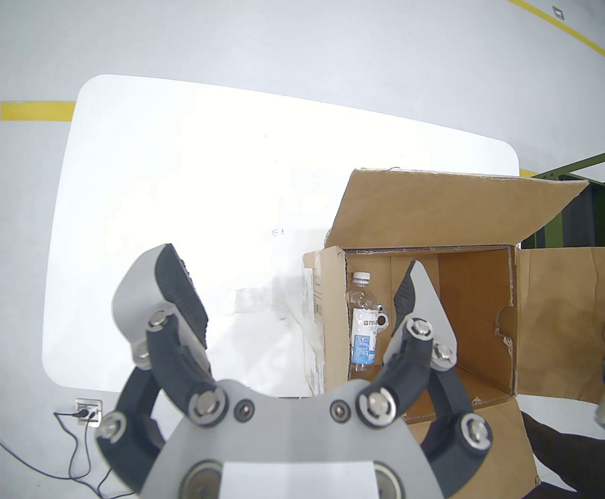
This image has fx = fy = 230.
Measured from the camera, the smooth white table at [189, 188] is 41.8 centimetres away.
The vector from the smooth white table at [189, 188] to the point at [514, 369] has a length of 62.0 centimetres.
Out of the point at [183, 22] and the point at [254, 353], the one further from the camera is the point at [183, 22].
